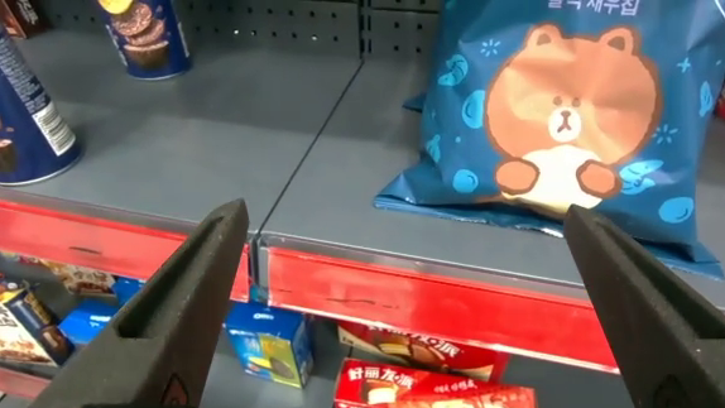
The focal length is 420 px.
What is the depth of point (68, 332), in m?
0.538
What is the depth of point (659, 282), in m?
0.089
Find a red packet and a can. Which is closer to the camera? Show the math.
Red packet: at (402, 404), depth ~ 49.0 cm
Can: at (144, 25), depth ~ 39.9 cm
Depths: 39.9 < 49.0
Answer: can
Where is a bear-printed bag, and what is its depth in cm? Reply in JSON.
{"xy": [574, 90], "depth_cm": 21.2}
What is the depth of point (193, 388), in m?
0.084
